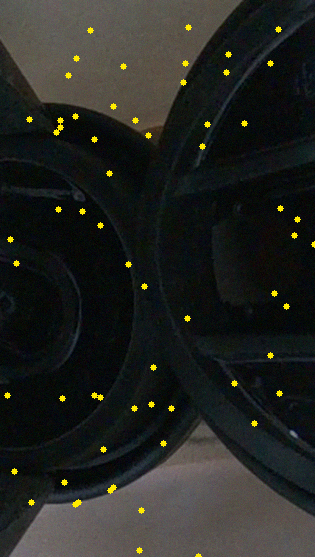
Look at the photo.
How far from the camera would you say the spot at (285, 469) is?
11.2 centimeters.
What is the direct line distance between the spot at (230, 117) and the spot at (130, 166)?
2.6 centimeters.
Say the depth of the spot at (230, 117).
11.9 centimeters.
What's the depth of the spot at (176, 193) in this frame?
12.0 centimeters.
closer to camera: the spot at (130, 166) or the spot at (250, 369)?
The spot at (250, 369).
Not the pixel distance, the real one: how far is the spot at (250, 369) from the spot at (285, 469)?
1.7 centimeters.
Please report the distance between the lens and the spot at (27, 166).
13.4 centimeters.
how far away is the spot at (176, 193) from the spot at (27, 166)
3.3 centimeters.
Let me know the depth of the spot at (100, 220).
13.1 centimeters.
